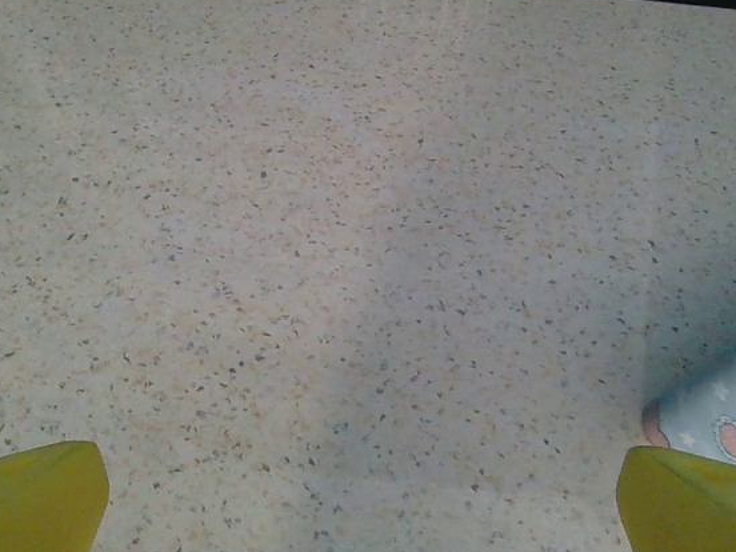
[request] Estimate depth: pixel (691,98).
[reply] 362 millimeters
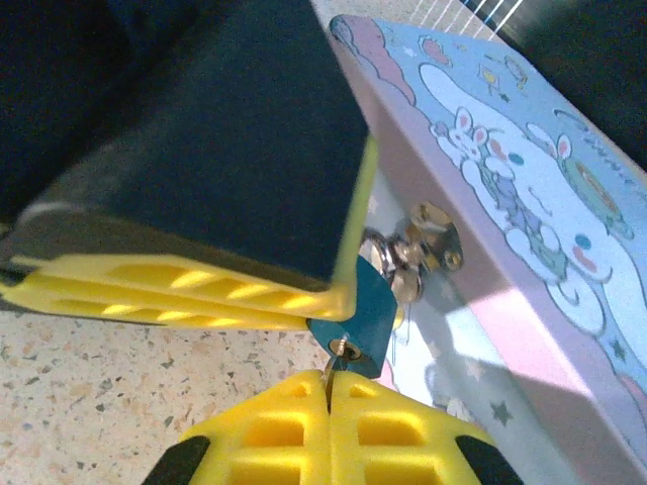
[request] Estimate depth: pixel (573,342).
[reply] 94 millimeters
